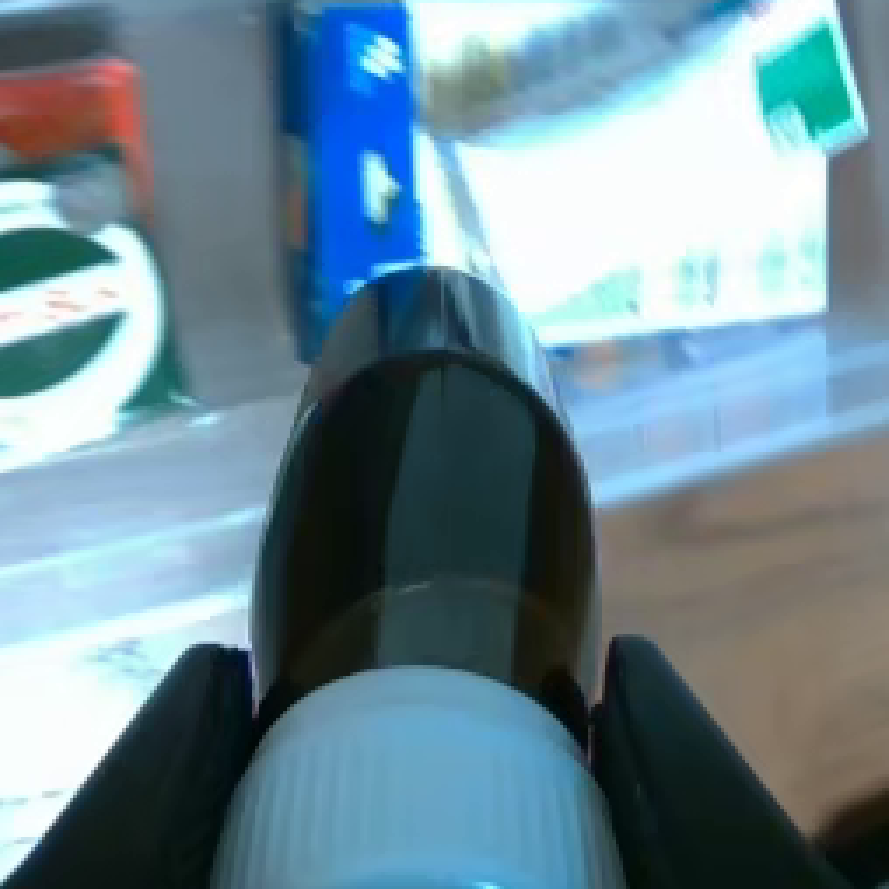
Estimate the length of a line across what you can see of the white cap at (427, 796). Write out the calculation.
Actual size ≈ 2.4 cm
Edge pixels: (236, 796), (600, 796)
Size in the image = 600 − 236 = 364 px
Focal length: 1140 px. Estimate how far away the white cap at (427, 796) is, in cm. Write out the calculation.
Depth = focal length × actual size / size in the image = 1140 × 2.4 / 364 = 7.5 cm
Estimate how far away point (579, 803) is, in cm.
7.4
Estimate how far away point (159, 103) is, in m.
0.310
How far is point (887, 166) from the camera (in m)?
0.410
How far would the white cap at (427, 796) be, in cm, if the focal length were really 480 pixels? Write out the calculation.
Depth = focal length × actual size / size in the image = 480 × 2.4 / 364 = 3.2 cm
